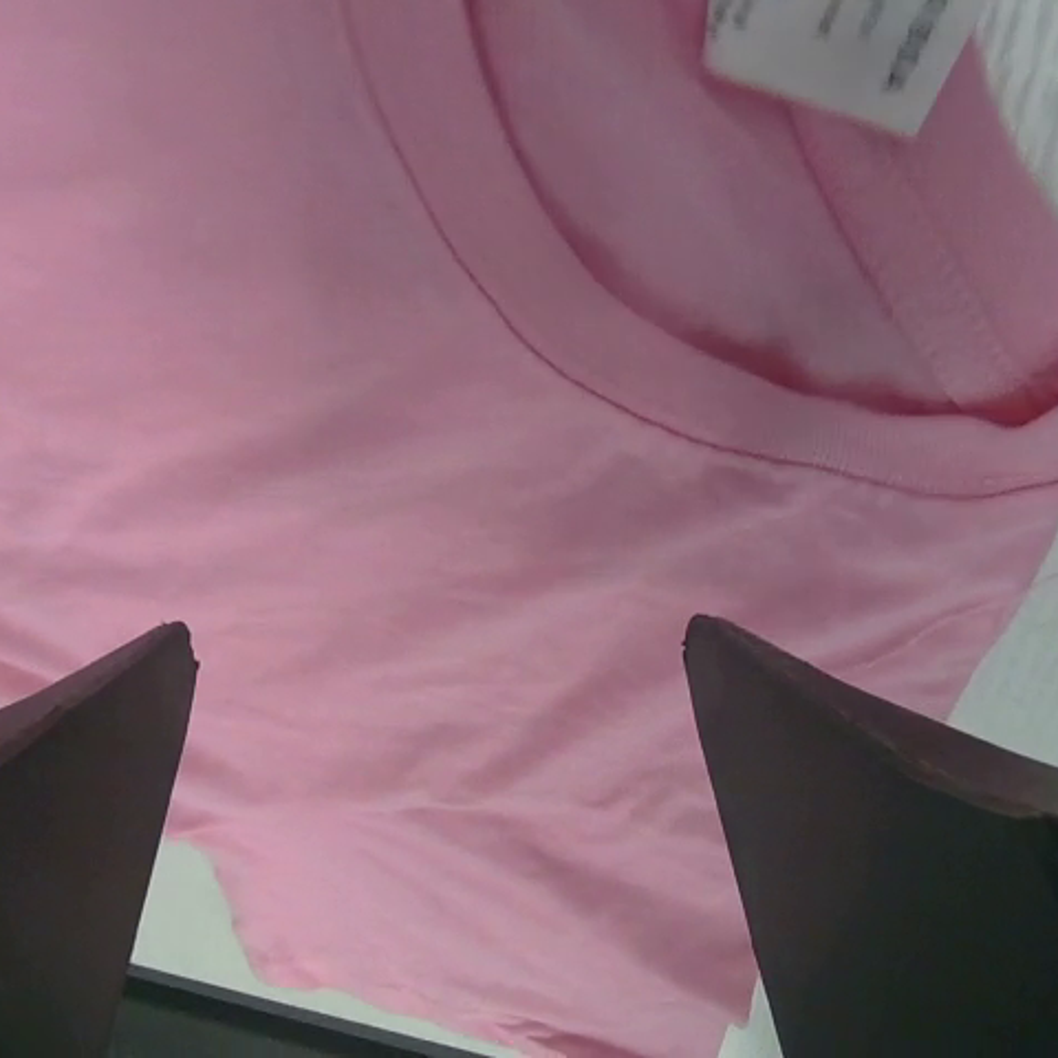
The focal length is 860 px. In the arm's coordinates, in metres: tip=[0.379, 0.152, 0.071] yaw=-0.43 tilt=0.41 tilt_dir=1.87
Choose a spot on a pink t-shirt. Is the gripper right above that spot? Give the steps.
Pink t-shirt: pixel (422, 347)
Spot straight below the gripper: (502, 504)
Error right in the image: about -0.017 m
Error up in the image: about 0.034 m
Image right, in the arm's axes = (cos(yaw), sin(yaw)) = (cos(-0.43), sin(-0.43)) = (0.909, -0.417)
Image up, in the arm's axes = (-sin(yaw), cos(yaw)) = (0.417, 0.909)
Move = error right * image right + error up * image up = -0.017 * (0.909, -0.417) + 0.034 * (0.417, 0.909) = (-0.001, 0.038) m
New position = tip + move = (0.379, 0.152) + (-0.001, 0.038) = (0.378, 0.190) m
Length of the move = sqrt((-0.001)^2 + 0.038^2) = 0.038 m
Lined up (within 0.02 m)? 0.038 >= 0.02, so no
